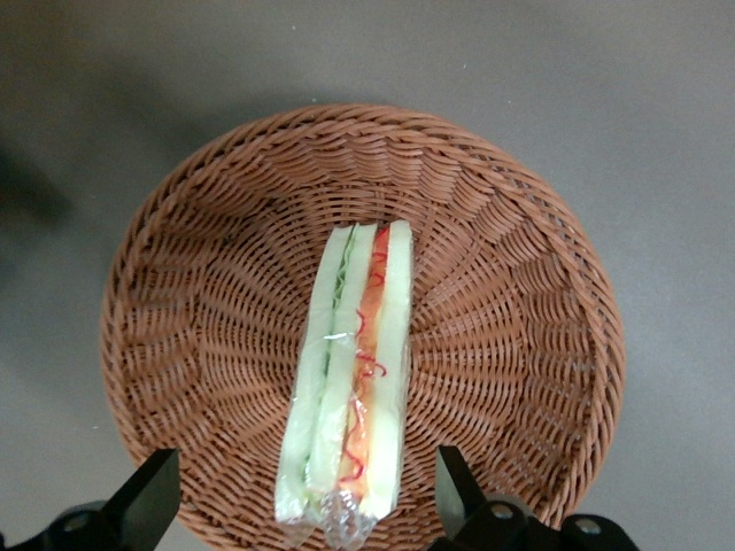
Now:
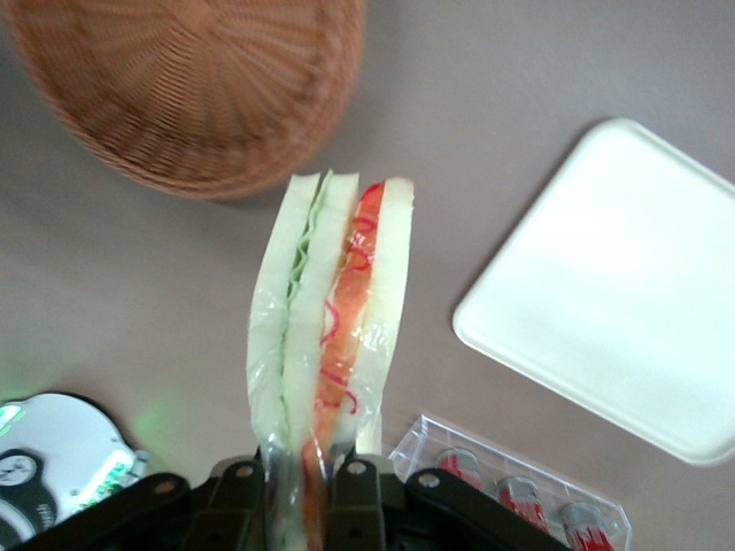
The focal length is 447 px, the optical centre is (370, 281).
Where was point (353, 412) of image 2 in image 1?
moved
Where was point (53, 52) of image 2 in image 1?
[152, 354]
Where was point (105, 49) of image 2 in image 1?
[217, 352]
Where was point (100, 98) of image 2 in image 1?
[188, 407]
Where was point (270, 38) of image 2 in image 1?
[444, 405]
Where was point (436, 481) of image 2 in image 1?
on the gripper
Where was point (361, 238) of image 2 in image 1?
moved
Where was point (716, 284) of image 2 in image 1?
out of view
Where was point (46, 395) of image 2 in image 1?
out of view
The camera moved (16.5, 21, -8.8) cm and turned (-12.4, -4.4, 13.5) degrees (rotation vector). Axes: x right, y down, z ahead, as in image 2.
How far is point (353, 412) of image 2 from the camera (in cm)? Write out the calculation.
Same point in image 1: it moved, so can't triangulate
Depth ≈ 13.6 cm
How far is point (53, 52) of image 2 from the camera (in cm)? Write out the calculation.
Same point in image 1: (152, 354)
Lens distortion: small
Without the rotation = (152, 354) rotated by (12.4, 4.4, -13.5) degrees = (208, 299)
Shift in y = 299 − 52 = 247 px
Pixels from centre = 299 − 281 = 18 px
Depth = (focal length × move down − pixels from centre × move ahead) ÷ shift = (447 × 21 − 18 × (-8.8)) ÷ 247 = (9387 − (-158.4)) ÷ 247 = 9545.4 ÷ 247 = 38.6 cm
